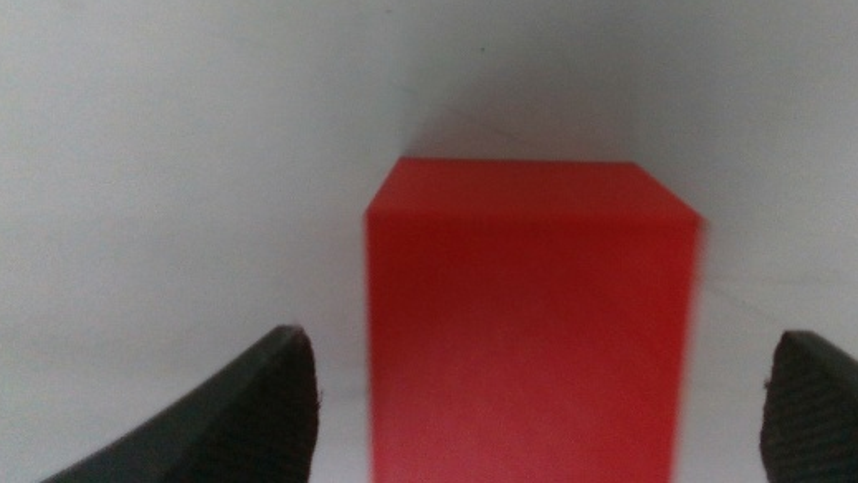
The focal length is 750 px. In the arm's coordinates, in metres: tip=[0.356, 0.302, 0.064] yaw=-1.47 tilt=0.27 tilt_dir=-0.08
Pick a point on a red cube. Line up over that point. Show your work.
Red cube: at (531, 308)
Where the gripper would land: (532, 390)
Offset right in the picture ≈ 0.000 m
Offset up in the picture ≈ 0.016 m
Picture right, in the arm's axes = (cos(yaw), sin(yaw)) = (cos(-1.47), sin(-1.47)) = (0.101, -0.995)
Picture up, in the arm's axes = (-sin(yaw), cos(yaw)) = (0.995, 0.101)
Move = offset right * picture right + offset up * picture up = 0.000 * (0.101, -0.995) + 0.016 * (0.995, 0.101) = (0.016, 0.002) m
Goal = tip + move = (0.356, 0.302) + (0.016, 0.002) = (0.372, 0.304) m
Length of the move = sqrt(0.016^2 + 0.002^2) = 0.016 m
Lined up already (within 0.02 m)? 0.016 < 0.02, so yes
